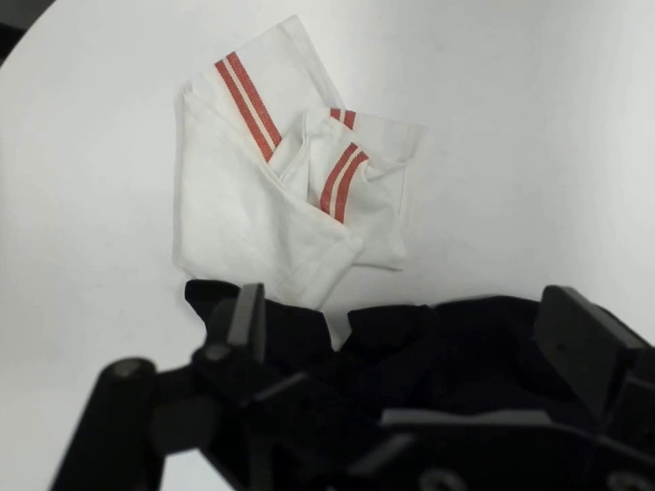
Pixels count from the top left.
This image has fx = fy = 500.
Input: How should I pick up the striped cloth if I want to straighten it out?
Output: Lift it by two corners
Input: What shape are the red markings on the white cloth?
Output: They are long, narrow stripes running side by side.
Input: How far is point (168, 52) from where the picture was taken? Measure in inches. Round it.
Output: 18 inches
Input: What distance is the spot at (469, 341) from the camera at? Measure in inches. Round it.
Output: 19 inches
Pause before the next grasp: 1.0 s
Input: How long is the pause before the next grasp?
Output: The pause before the next grasp is 1.0 s.
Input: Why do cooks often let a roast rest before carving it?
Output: To help it keep its juices
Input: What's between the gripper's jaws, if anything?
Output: Dark, crumpled fabric
